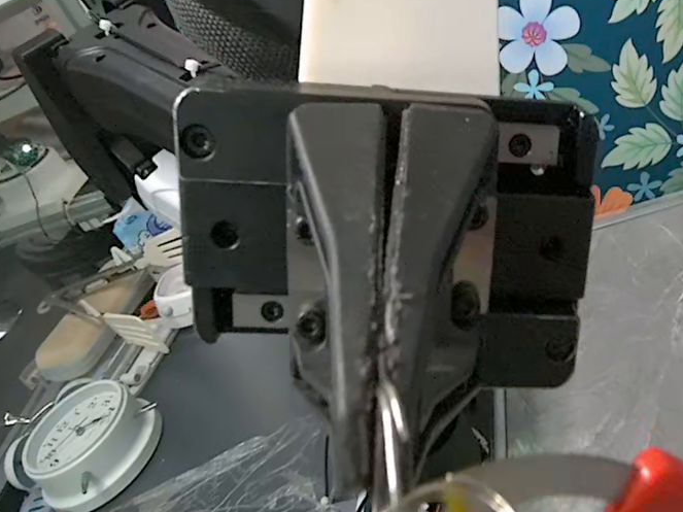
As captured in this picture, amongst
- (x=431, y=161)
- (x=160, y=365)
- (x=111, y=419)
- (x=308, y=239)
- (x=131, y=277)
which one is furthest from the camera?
(x=131, y=277)

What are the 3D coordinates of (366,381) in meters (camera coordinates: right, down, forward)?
(0.005, 0.017, 0.104)

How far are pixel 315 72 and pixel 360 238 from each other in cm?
5.6

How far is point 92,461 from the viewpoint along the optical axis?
0.718 meters

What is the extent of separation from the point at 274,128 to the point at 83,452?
2.048 feet

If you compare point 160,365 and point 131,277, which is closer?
point 160,365

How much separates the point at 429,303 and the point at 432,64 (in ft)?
0.218

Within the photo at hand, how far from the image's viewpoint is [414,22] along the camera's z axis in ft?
0.510

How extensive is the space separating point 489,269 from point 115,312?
0.789m

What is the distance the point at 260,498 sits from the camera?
2.084 ft

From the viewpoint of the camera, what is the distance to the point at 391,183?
0.139 metres

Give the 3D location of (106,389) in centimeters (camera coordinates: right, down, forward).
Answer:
(-22.0, 12.1, 77.2)

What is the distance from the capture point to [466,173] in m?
0.139

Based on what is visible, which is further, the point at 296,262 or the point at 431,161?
the point at 296,262

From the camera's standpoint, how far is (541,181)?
0.582 ft

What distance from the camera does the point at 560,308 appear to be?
17.7 centimetres

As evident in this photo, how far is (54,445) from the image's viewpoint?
748 millimetres

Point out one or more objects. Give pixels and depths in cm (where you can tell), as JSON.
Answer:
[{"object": "white clock", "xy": [87, 444], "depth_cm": 72.6}, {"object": "keyring", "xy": [579, 465]}]
